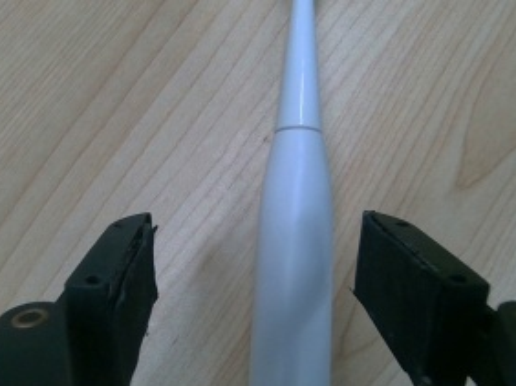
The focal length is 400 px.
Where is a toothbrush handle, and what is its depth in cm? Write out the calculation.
Position in the image: (293, 275)
Edges: (257, 282), (332, 284)
Apparent size = sqrt((332 - 257)^2 + (284 - 282)^2) = 75 px
Physical size ≈ 2.3 cm
Distance from the camera = focal length * physical size / apparent size = 400 * 2.3 / 75 = 12.3 cm
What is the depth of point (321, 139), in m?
0.128
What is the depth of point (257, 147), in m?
0.146
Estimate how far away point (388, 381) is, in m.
0.132
